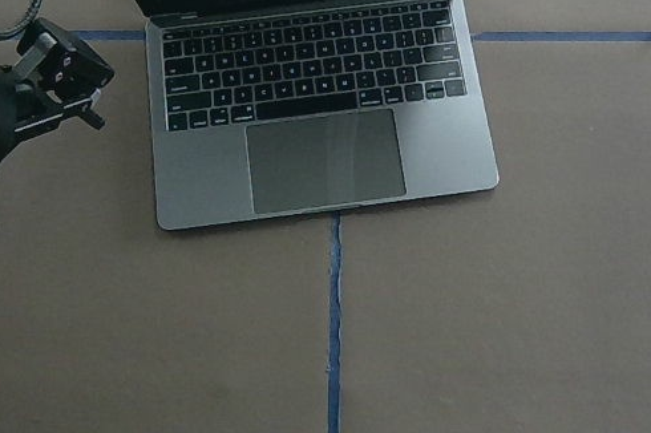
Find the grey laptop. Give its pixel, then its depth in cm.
(230, 4), 89.5 cm
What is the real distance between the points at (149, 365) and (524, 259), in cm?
33.6
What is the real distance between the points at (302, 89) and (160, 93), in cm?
13.2
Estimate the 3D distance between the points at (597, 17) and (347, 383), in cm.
42.1
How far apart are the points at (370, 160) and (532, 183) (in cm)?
15.0
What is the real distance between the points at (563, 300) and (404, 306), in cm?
14.0
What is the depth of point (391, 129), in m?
0.855
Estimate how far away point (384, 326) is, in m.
0.798
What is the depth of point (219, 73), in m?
0.868
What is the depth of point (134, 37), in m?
0.894
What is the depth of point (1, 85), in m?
0.443
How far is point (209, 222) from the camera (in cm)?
82.8
